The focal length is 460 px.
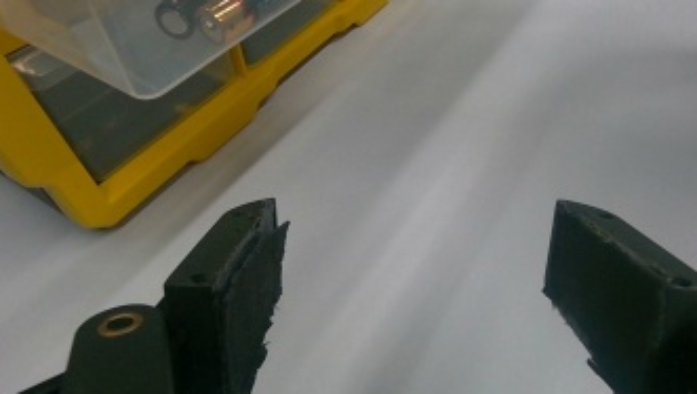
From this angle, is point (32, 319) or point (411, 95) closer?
point (32, 319)

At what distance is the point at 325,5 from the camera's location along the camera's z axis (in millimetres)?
365

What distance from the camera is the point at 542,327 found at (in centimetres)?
21.7

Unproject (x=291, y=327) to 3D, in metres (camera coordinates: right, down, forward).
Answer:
(-0.027, 0.064, 0.225)

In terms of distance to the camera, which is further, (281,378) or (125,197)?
(125,197)

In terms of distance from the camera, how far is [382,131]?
313 mm

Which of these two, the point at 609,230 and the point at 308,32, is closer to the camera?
the point at 609,230

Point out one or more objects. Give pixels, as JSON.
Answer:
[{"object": "clear plastic pull-out drawer", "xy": [118, 45]}]

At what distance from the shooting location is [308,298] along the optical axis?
235 mm

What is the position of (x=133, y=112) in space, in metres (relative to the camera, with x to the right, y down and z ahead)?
(-0.118, -0.046, 0.259)

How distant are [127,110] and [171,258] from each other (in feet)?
0.28

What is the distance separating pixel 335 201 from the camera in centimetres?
27.5

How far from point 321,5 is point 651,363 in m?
0.35

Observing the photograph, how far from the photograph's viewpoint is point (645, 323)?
0.07 m

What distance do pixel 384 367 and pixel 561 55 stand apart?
28.9 centimetres

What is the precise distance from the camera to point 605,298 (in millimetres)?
81

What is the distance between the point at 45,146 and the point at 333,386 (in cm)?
16.9

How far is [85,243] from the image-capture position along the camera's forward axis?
26.6cm
